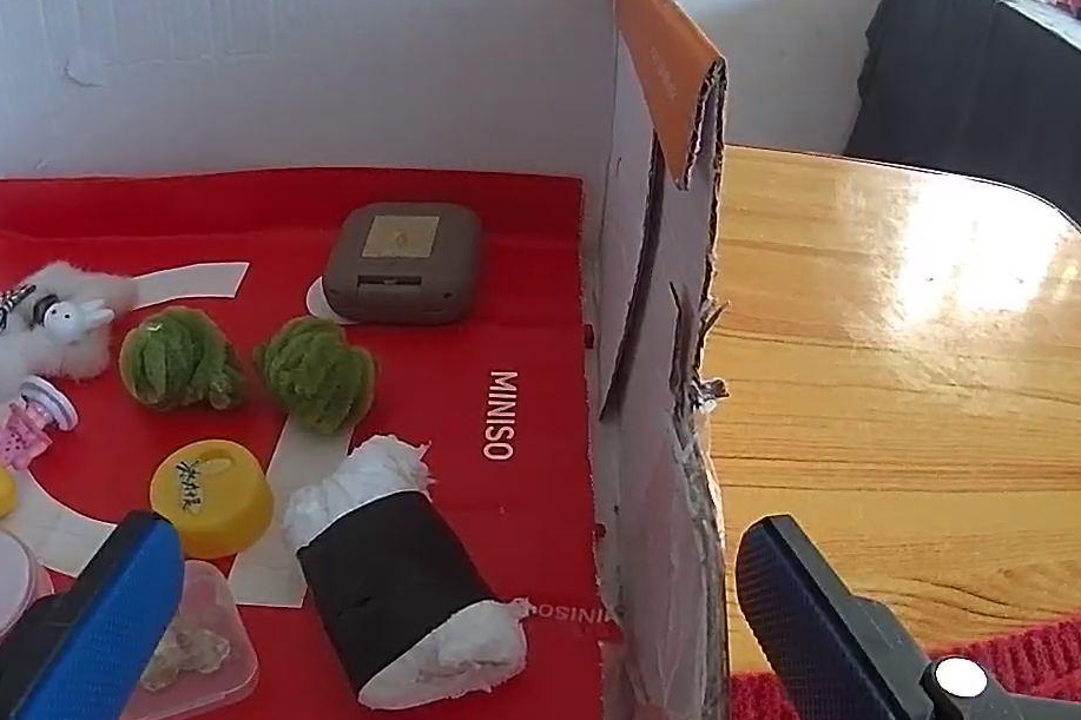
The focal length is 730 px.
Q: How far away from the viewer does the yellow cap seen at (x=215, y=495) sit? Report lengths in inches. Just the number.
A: 6.4
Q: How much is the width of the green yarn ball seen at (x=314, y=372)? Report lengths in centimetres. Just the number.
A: 3.3
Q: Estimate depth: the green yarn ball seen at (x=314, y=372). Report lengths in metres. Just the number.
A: 0.186
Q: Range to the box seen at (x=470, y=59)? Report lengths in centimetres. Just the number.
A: 22.6
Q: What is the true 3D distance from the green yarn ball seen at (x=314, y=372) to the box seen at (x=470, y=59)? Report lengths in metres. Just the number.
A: 0.116
